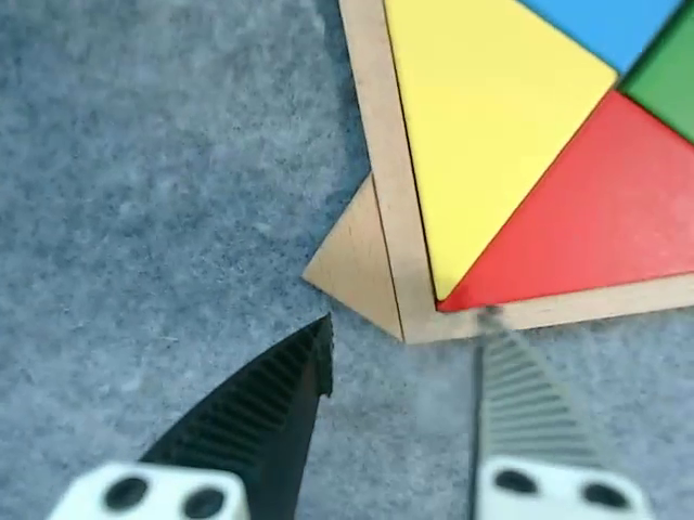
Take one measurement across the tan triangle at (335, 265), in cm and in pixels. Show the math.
True size ≈ 2.4 cm
Endpoints: (304, 272), (387, 256)
Apparent size = √((387 - 304)² + (272 - 256)²) = 85 px
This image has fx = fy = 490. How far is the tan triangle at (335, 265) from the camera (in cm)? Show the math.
Depth = focal length × true size / apparent size = 490 × 2.4 / 85 = 13.8 cm
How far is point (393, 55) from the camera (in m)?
0.12
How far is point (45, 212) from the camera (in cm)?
14.6
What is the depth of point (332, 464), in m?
0.16
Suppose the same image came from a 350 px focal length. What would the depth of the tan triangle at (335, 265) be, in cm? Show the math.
Depth = focal length × true size / apparent size = 350 × 2.4 / 85 = 9.9 cm
